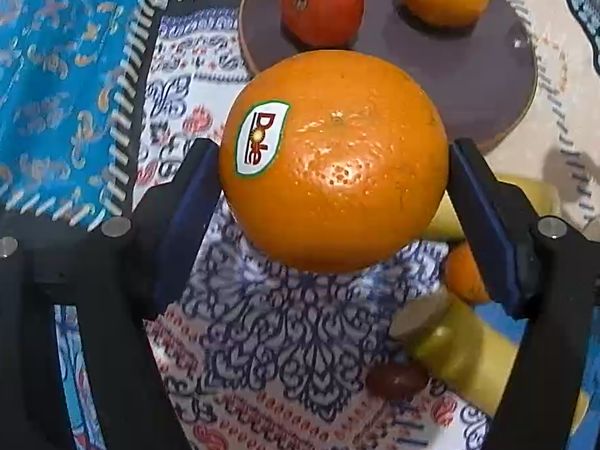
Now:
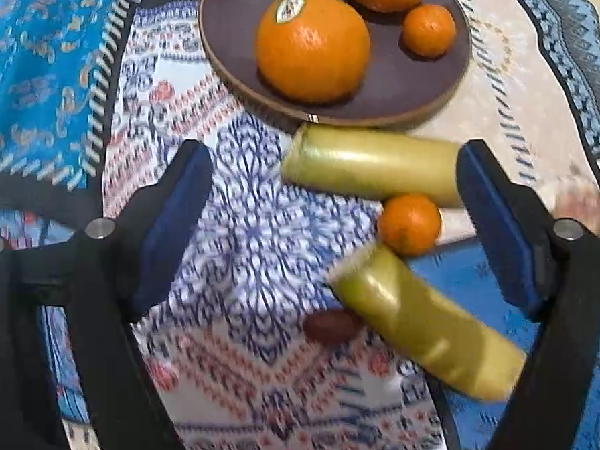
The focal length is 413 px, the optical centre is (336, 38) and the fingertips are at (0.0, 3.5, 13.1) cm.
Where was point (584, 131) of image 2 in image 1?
out of view
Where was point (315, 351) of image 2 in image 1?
[377, 406]
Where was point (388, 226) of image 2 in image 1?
[455, 270]
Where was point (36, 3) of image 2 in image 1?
[46, 8]
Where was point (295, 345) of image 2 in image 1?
[356, 401]
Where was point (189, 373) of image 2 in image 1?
[241, 437]
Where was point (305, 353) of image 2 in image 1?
[366, 409]
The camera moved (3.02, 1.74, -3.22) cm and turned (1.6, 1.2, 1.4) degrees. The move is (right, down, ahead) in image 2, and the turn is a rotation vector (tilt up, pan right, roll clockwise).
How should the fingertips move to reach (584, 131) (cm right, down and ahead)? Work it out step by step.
Match in image 1: out of view, so can't triangulate
Depth by eye: about 27.6 cm
Right of the camera: about 19.5 cm
Down from the camera: about 7.3 cm
From the fingertips = (right, down, depth) - fingertips = (19.5, 7.3, 27.6) - (0.0, 3.5, 13.1) = (19.5, 3.8, 14.5) cm
Between the fingers? no
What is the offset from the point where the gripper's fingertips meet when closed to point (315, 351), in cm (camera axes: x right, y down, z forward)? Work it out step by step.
Match in image 1: (377, 406)
Lens distortion: too large to triangulate
Depth by eye: about 15.8 cm
Right of the camera: about -1.0 cm
Down from the camera: about 15.2 cm
From the fingertips = (right, down, depth) - fingertips = (-1.0, 15.2, 15.8) - (0.0, 3.5, 13.1) = (-1.0, 11.7, 2.7) cm
Between the fingers? no
